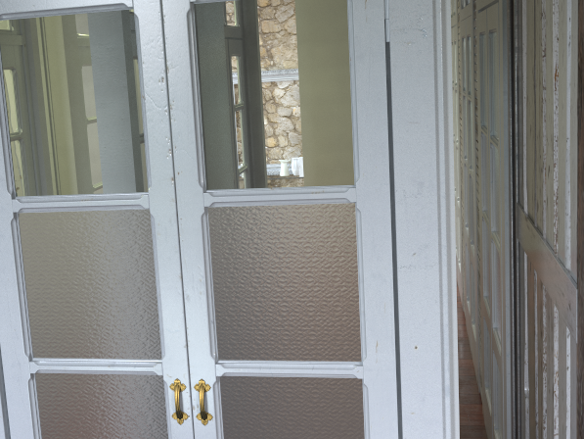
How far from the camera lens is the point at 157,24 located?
2.02 meters

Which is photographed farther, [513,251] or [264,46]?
[513,251]

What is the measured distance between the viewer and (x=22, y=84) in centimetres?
210

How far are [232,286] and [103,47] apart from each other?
661 mm

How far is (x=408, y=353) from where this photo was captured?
207 centimetres

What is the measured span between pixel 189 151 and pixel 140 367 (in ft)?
1.88

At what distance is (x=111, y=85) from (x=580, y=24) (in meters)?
1.05

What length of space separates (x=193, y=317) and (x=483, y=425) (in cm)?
284

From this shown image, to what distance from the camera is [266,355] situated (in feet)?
7.06

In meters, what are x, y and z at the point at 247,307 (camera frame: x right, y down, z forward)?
(-0.11, 0.22, 2.13)

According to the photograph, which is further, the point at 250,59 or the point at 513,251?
the point at 513,251

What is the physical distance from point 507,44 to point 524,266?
802 mm

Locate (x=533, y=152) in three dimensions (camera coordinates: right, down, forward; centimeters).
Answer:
(70, -19, 258)

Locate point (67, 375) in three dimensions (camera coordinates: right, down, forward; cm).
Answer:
(-59, 41, 224)

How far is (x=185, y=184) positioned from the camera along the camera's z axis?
208 centimetres

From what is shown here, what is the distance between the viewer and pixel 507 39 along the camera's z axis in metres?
2.93

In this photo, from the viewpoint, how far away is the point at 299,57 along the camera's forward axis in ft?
6.58

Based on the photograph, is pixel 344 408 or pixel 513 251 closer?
pixel 344 408

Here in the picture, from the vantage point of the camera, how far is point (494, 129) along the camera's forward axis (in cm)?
371

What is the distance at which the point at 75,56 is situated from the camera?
6.80 feet

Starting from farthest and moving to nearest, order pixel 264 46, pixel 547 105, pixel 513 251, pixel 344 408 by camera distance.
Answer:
pixel 513 251 → pixel 547 105 → pixel 344 408 → pixel 264 46

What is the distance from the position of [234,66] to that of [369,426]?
93 cm

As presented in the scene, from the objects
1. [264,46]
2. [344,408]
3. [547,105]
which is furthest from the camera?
[547,105]
